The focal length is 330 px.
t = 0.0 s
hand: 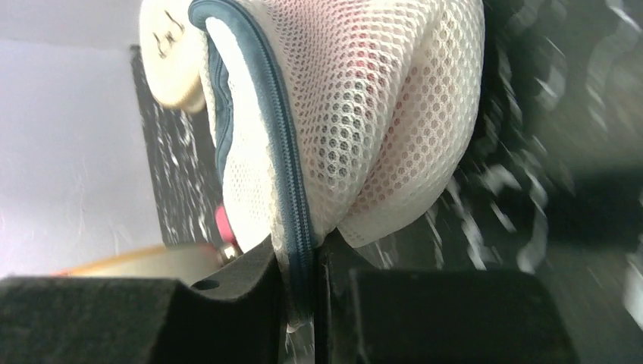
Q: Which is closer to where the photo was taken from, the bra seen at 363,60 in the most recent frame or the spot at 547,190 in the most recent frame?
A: The bra seen at 363,60 in the most recent frame
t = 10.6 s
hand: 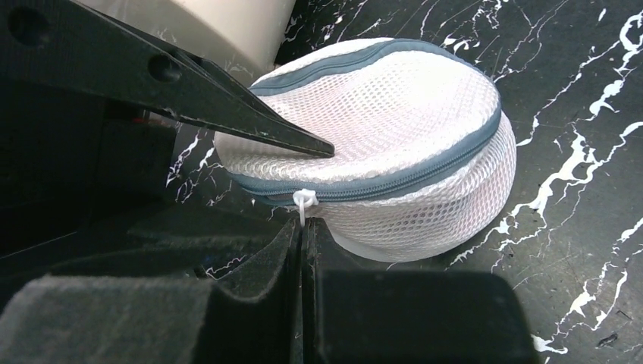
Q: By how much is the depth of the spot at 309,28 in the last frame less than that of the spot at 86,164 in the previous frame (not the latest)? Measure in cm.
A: 28.4 centimetres
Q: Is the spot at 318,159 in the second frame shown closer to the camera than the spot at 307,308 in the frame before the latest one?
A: No
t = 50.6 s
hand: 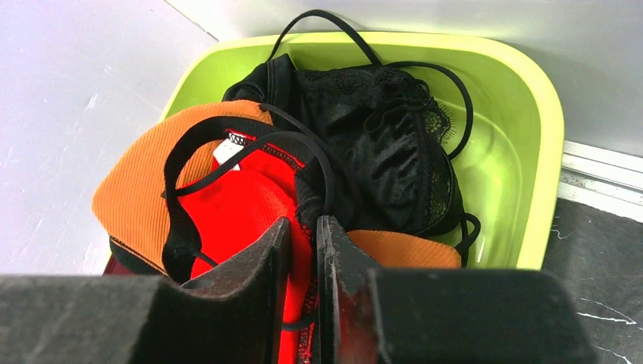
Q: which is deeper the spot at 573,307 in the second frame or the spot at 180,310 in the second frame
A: The spot at 573,307 in the second frame
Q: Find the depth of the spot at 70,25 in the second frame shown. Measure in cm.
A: 7.9 centimetres
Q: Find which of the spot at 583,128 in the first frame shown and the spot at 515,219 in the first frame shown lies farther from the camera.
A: The spot at 515,219 in the first frame shown
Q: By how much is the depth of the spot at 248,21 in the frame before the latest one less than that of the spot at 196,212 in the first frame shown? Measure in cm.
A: 26.4 centimetres
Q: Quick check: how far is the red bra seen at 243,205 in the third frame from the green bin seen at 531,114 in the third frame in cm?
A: 15.1 centimetres
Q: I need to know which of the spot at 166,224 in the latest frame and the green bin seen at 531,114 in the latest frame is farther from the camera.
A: The spot at 166,224 in the latest frame
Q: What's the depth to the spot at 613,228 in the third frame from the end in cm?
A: 14.0 centimetres
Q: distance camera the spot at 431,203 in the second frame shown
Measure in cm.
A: 15.1 centimetres
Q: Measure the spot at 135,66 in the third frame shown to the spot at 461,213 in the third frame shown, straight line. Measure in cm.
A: 44.1 centimetres
